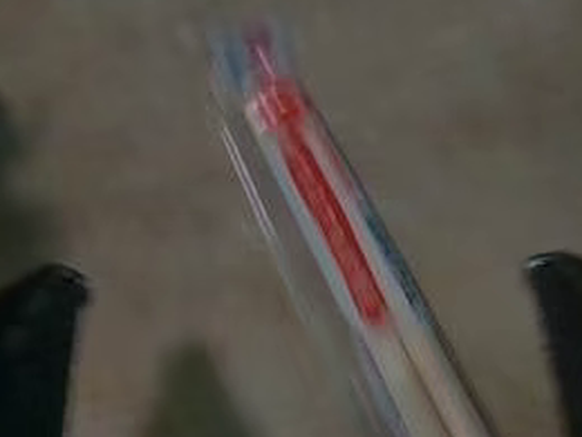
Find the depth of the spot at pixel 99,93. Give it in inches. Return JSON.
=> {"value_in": 6.6}
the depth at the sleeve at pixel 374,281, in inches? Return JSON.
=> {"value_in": 5.5}
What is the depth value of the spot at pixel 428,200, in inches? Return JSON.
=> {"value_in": 5.8}
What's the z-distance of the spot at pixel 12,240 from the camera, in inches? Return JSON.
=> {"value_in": 6.0}
